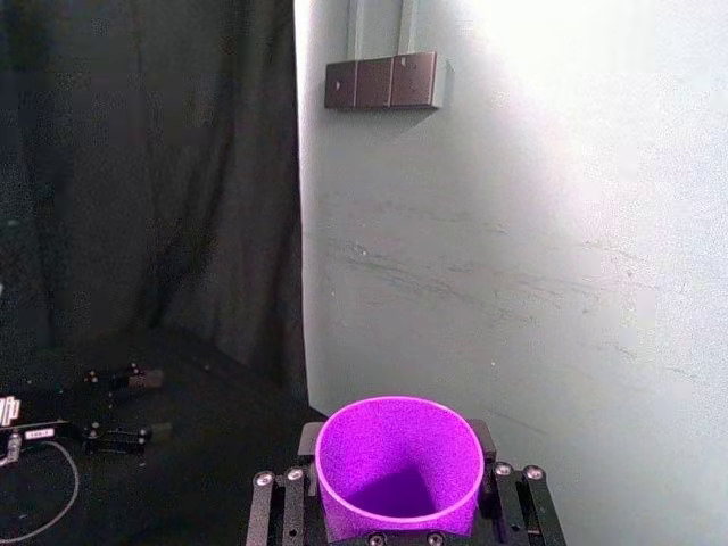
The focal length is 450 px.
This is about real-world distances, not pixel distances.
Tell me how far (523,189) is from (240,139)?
58.3 centimetres

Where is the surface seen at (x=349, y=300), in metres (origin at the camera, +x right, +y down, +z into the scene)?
(-0.031, 0.061, 1.001)

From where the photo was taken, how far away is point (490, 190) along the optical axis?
2.459 ft

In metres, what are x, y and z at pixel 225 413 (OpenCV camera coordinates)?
(-0.201, 0.204, 0.651)

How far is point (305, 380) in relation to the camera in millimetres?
1024

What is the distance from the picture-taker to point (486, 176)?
2.464 ft

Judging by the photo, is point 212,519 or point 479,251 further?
point 479,251

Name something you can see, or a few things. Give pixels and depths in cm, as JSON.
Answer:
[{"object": "dark socket strip", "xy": [381, 80], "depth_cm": 82.6}]

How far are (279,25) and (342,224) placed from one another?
42.7 cm

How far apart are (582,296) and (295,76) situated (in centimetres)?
69.8

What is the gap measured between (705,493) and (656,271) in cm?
31.1

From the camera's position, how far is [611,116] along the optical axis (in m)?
0.62

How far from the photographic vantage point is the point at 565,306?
0.69 meters

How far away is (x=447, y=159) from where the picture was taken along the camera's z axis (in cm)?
79.5

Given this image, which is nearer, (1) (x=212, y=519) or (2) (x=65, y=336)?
(1) (x=212, y=519)

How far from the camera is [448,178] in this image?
2.617 ft

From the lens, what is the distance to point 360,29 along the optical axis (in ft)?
2.87

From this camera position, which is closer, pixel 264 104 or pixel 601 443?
pixel 601 443
